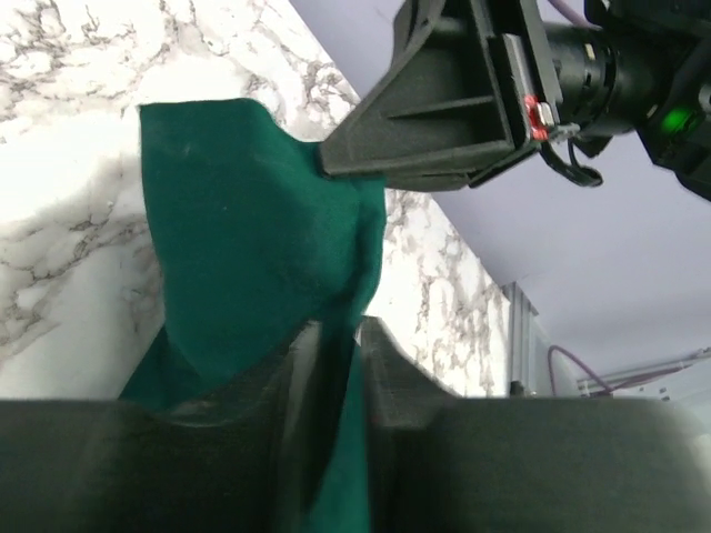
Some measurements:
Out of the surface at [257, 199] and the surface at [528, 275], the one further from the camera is the surface at [528, 275].
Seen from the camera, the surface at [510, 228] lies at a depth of 71.5 centimeters.
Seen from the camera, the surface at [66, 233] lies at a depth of 25.0 centimeters.
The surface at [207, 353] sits 16.7 centimeters from the camera.
